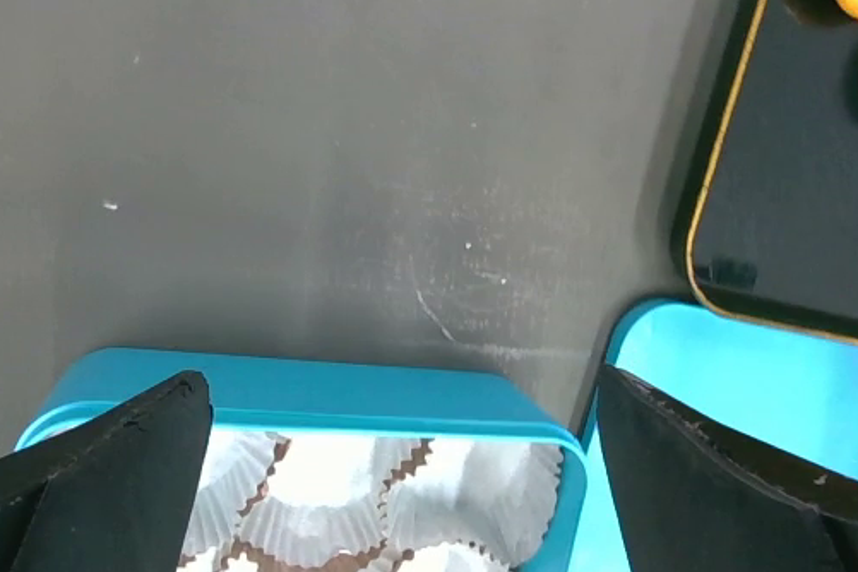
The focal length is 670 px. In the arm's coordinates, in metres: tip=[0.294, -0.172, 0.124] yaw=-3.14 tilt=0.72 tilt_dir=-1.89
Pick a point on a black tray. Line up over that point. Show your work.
Black tray: pixel (807, 208)
Spot straight below the gripper: (327, 296)
Gap right in the image ≈ 0.212 m
Gap up in the image ≈ 0.030 m
Image right, in the arm's axes = (cos(yaw), sin(yaw)) = (cos(-3.14), sin(-3.14)) = (-1.000, -0.002)
Image up, in the arm's axes = (-sin(yaw), cos(yaw)) = (0.002, -1.000)
Move = gap right × image right + gap up × image up = 0.212 × (-1.000, -0.002) + 0.030 × (0.002, -1.000) = (-0.212, -0.030) m
Goal = tip + move = (0.294, -0.172) + (-0.212, -0.030) = (0.082, -0.202) m
Distance to move = √((-0.212)² + (-0.030)²) = 0.214 m
Lined up before the move (within 0.02 m)? 0.214 ≥ 0.02, so no
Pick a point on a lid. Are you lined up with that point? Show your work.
Lid: pixel (850, 408)
Spot straight below the gripper: (327, 296)
Gap right in the image ≈ 0.257 m
Gap up in the image ≈ -0.069 m
Image right, in the arm's axes = (cos(yaw), sin(yaw)) = (cos(-3.14), sin(-3.14)) = (-1.000, -0.002)
Image up, in the arm's axes = (-sin(yaw), cos(yaw)) = (0.002, -1.000)
Move = gap right × image right + gap up × image up = 0.257 × (-1.000, -0.002) + (-0.069) × (0.002, -1.000) = (-0.257, 0.068) m
Goal = tip + move = (0.294, -0.172) + (-0.257, 0.068) = (0.037, -0.104) m
Distance to move = √((-0.257)² + 0.068²) = 0.266 m
Lined up (within 0.02 m)? 0.266 ≥ 0.02, so no
